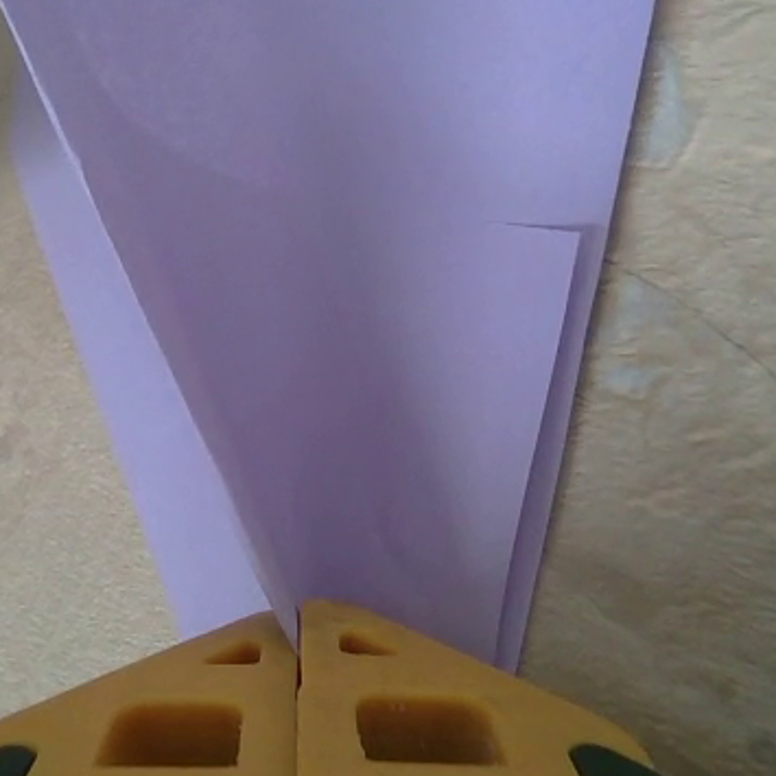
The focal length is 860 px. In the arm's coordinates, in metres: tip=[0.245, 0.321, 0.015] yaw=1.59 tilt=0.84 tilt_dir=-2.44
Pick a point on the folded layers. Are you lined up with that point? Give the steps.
Folded layers: at (326, 254)
Spot straight below the gripper: (326, 640)
Offset right in the picture ≈ 0.004 m
Offset up in the picture ≈ 0.043 m
Picture right, in the arm's axes = (cos(yaw), sin(yaw)) = (cos(1.59), sin(1.59)) = (-0.019, 1.000)
Picture up, in the arm's axes = (-sin(yaw), cos(yaw)) = (-1.000, -0.019)
Move = offset right × picture right + offset up × picture up = 0.004 × (-0.019, 1.000) + 0.043 × (-1.000, -0.019) = (-0.043, 0.003) m
Target = tip + move = (0.245, 0.321) + (-0.043, 0.003) = (0.202, 0.324) m
Distance to move = √((-0.043)² + 0.003²) = 0.043 m
Lined up (within 0.02 m)? 0.043 ≥ 0.02, so no
